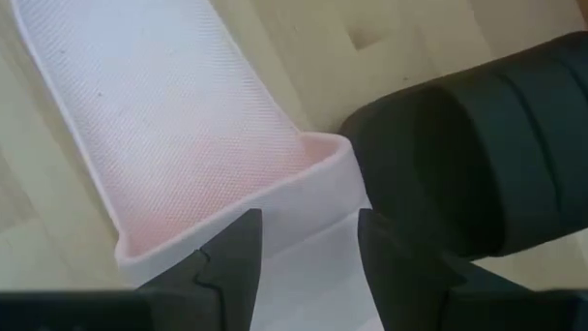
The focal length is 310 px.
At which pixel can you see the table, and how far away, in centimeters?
(404, 44), 20.2 centimeters

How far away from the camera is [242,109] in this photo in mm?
166

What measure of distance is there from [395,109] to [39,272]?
19.4 centimetres

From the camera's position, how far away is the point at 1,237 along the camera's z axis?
0.471 ft

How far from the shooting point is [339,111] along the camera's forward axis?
0.189 metres

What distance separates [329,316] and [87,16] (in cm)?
18.5

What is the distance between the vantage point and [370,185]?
0.165 metres

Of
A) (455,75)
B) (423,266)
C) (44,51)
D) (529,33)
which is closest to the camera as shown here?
(423,266)

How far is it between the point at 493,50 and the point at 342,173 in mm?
166

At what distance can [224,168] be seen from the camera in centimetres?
16.2

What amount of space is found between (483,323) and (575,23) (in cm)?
29.0

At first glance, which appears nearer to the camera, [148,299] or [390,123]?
[148,299]

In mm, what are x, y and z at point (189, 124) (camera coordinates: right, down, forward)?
(-53, -21, 158)

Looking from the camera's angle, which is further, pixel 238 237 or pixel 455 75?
pixel 455 75

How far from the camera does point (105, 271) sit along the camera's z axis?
0.154 metres

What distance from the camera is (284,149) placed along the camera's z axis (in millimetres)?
170

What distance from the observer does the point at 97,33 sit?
0.457 ft

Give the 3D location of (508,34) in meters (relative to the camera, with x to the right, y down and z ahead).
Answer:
(0.151, -0.093, 0.224)
